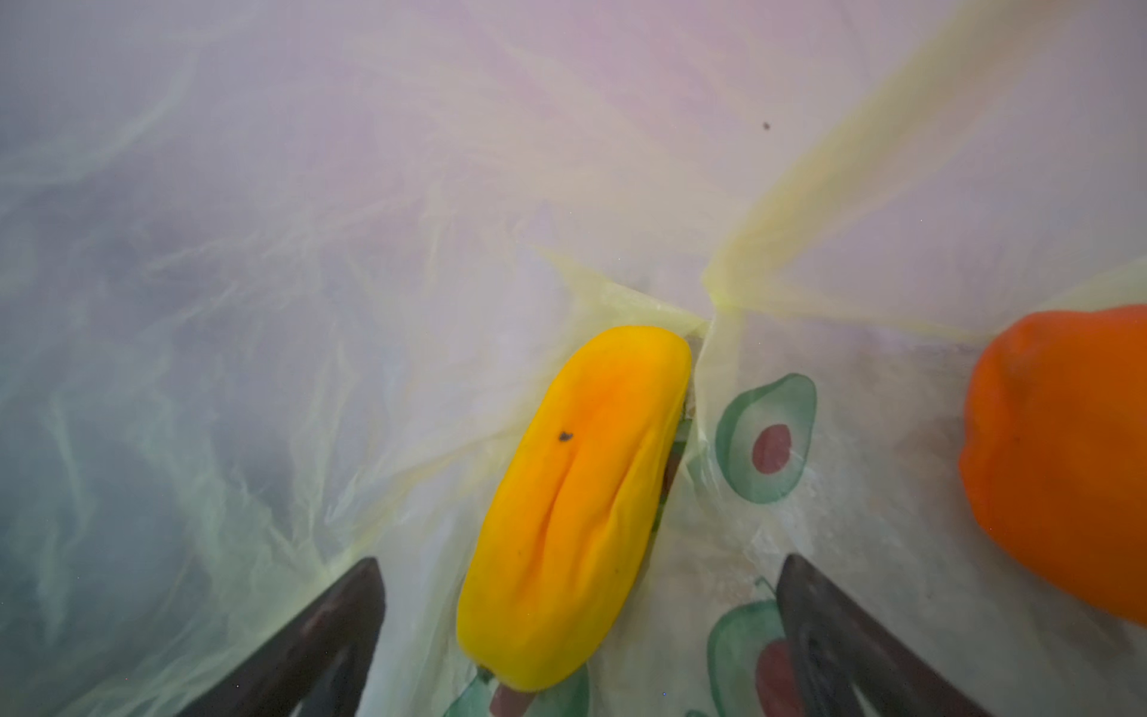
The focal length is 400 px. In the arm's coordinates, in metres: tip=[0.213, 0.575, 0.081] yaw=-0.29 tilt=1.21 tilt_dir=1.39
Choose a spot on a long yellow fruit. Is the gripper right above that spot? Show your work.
Long yellow fruit: at (577, 496)
Spot straight below the gripper: (609, 614)
Error right in the picture ≈ -0.004 m
Error up in the picture ≈ 0.028 m
Picture right, in the arm's axes = (cos(yaw), sin(yaw)) = (cos(-0.29), sin(-0.29)) = (0.958, -0.286)
Picture up, in the arm's axes = (-sin(yaw), cos(yaw)) = (0.286, 0.958)
Move = error right × picture right + error up × picture up = -0.004 × (0.958, -0.286) + 0.028 × (0.286, 0.958) = (0.004, 0.028) m
Target = tip + move = (0.213, 0.575) + (0.004, 0.028) = (0.217, 0.603) m
Length of the move = √(0.004² + 0.028²) = 0.028 m
Lined up (within 0.02 m)? 0.028 ≥ 0.02, so no
